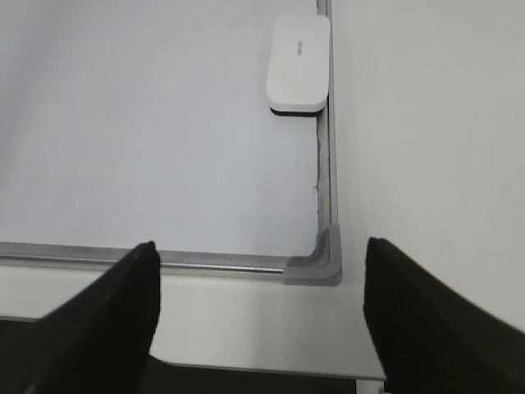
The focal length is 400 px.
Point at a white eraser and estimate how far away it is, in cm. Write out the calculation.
Pixel: (299, 57)
Edges: (269, 62), (328, 64)
Span in the image = sqrt((328 - 269)^2 + (64 - 62)^2) = 59 px
Actual span: about 6.1 cm
Distance from the camera = focal length * actual span / span in the image = 400 * 6.1 / 59 = 41.4 cm
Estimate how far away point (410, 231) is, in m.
0.341
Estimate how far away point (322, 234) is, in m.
0.333
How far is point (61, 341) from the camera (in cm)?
7.0
